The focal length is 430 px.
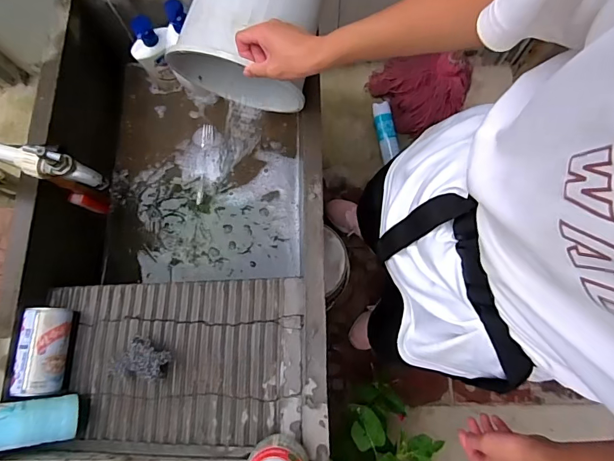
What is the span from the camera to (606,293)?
249mm

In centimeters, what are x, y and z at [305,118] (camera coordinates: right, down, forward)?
(-0.3, -19.2, 71.4)

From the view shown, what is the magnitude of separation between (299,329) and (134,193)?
51.3cm

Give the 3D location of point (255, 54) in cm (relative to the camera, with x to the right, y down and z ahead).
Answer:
(-7.0, -24.1, 56.2)

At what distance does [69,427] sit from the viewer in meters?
0.625

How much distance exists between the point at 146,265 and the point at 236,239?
0.192m

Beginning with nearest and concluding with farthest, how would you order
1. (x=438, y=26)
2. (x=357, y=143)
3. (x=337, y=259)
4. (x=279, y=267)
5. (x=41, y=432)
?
(x=438, y=26) → (x=41, y=432) → (x=279, y=267) → (x=337, y=259) → (x=357, y=143)

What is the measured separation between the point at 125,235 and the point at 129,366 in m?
0.347

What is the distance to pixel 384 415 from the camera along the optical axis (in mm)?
1172

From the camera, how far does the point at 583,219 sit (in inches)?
9.61

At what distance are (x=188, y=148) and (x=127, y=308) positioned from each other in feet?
1.304

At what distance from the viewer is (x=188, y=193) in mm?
921

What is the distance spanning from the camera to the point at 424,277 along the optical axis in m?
0.508

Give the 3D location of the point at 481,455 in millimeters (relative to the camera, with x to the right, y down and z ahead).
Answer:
(250, 320, 638)

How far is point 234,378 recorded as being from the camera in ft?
2.120

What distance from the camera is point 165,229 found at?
2.963 feet

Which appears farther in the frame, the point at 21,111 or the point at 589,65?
the point at 21,111

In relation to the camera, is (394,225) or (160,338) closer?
(394,225)

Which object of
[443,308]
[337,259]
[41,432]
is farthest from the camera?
[337,259]

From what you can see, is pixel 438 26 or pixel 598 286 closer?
pixel 598 286

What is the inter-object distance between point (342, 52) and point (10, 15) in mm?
1507

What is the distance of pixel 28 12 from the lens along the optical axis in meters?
1.425

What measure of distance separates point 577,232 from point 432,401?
130.1 centimetres
